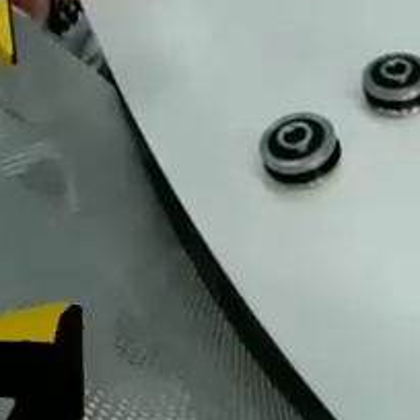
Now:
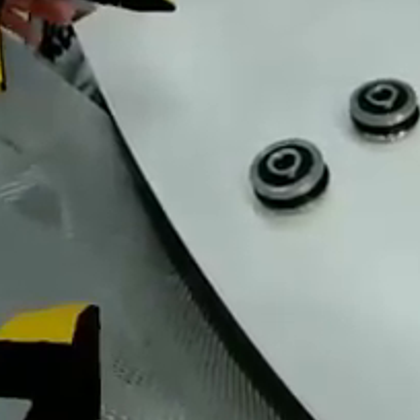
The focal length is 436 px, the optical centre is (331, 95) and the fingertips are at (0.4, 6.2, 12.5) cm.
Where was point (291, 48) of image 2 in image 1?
[302, 21]
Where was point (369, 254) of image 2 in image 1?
[381, 232]
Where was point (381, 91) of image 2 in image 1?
[395, 65]
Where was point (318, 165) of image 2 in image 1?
[329, 139]
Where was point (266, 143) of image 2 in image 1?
[276, 116]
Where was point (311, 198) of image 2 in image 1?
[322, 173]
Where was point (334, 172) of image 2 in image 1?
[346, 147]
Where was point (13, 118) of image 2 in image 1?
[19, 91]
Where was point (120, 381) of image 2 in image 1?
[122, 361]
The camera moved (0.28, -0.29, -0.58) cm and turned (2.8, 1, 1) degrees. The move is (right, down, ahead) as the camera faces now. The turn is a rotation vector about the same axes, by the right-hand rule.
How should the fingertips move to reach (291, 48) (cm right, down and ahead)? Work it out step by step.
Same point in image 1: (302, 21)
Lens distortion: small
Without the rotation = (302, 21) rotated by (-2.8, -1, -1) degrees = (293, 43)
Parallax in y = 43 - 48 = -5 px, too small to triangulate
Depth ≈ 37.1 cm
Right of the camera = (x - centre x) * depth / focal length = (291 - 331) * 37.1 / 436 = -3.4 cm
Down from the camera = (y - centre y) * depth / focal length = (48 - 95) * 37.1 / 436 = -4.0 cm
Offset = (right, down, depth) - fingertips = (-3.4, -4.0, 37.1) - (0.4, 6.2, 12.5) = (-3.8, -10.2, 24.6) cm
If I closed now, would that point be between the fingertips? no
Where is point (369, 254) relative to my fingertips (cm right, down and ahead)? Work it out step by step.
Same point in image 1: (381, 232)
Lens distortion: small
Without the rotation = (381, 232) rotated by (-2.8, -1, -1) degrees = (377, 255)
Parallax in x = 377 - 369 = 8 px, too small to triangulate
Depth ≈ 20.5 cm
Right of the camera ≈ 1.9 cm
Down from the camera ≈ 7.8 cm
Offset = (right, down, depth) - fingertips = (1.9, 7.8, 20.5) - (0.4, 6.2, 12.5) = (1.5, 1.6, 8.0) cm
If I closed now, would that point be between the fingertips? no
